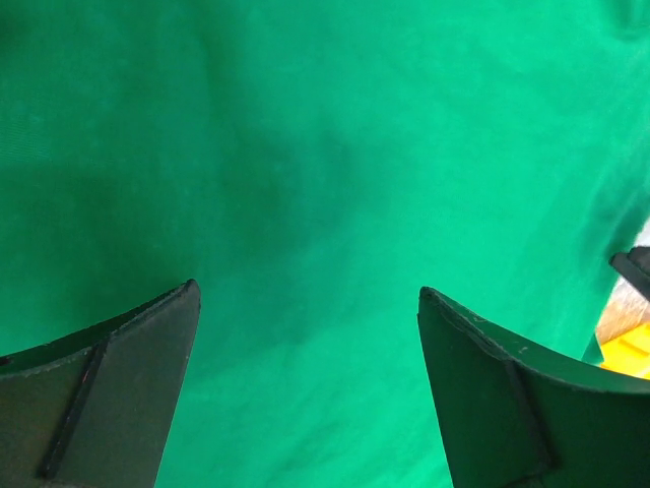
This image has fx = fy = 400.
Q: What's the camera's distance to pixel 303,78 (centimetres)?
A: About 15.7 centimetres
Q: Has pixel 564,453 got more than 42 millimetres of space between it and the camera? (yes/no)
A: Yes
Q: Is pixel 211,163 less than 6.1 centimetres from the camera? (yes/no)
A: No
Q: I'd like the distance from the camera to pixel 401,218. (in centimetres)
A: About 22.0 centimetres
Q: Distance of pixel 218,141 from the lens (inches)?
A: About 5.8 inches
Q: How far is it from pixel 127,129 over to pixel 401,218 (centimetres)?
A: About 14.3 centimetres
